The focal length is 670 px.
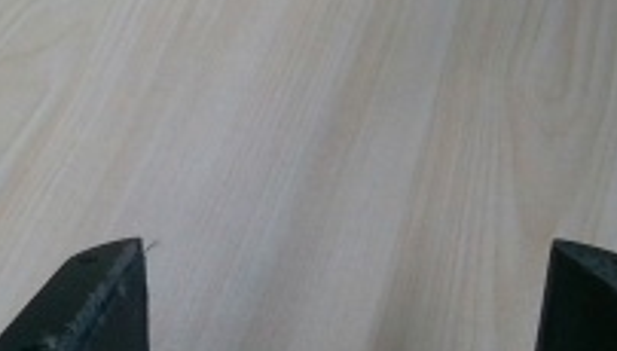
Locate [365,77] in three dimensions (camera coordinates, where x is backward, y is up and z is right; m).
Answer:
(-0.221, 0.031, 0.018)

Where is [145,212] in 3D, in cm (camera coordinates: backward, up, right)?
(-19.3, -1.1, -4.8)

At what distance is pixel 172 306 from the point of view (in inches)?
6.90

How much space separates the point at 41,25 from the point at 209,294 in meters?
0.13

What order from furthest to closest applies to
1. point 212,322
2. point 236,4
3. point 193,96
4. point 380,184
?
point 236,4 → point 193,96 → point 380,184 → point 212,322

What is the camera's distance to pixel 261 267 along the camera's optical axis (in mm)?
182

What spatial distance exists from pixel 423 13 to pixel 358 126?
0.181 feet

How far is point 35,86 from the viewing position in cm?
22.4

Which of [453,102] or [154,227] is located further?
[453,102]

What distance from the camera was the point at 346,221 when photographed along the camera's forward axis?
0.19 meters

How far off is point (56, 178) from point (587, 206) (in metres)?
0.16

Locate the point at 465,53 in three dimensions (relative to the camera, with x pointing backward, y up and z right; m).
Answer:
(-0.226, 0.040, 0.052)

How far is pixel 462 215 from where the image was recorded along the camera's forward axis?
18.9 cm

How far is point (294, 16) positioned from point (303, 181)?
71 mm

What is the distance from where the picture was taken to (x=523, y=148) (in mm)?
203

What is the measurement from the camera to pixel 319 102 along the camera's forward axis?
8.50 inches

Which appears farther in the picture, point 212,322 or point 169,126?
point 169,126

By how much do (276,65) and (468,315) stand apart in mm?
105

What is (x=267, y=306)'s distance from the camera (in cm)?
17.4

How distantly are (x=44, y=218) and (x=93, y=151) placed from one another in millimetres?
27

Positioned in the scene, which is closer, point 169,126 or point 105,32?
point 169,126

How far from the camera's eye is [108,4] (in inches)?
9.70

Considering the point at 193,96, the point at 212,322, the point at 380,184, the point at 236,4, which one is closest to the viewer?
the point at 212,322
